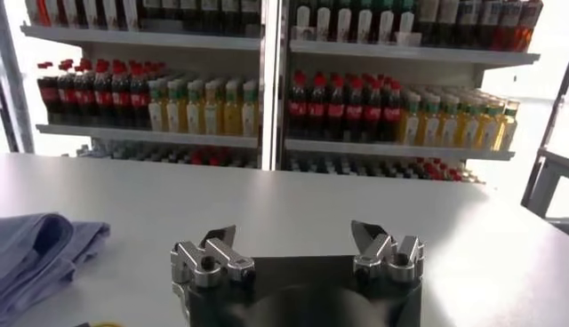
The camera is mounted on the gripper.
Between pixel (x=200, y=61) and pixel (x=285, y=86), the nearer to the camera turns out to be pixel (x=285, y=86).
Pixel (x=416, y=222) sits 44 cm from the camera.
The camera is separated from pixel (x=476, y=143) by 112 cm.
The camera's distance to pixel (x=501, y=202) comes out to 53 cm.
Pixel (x=200, y=61) and pixel (x=309, y=98) sit about 61 cm from each other.
Between pixel (x=301, y=65) and pixel (x=309, y=98), the object deeper in the scene is pixel (x=301, y=65).
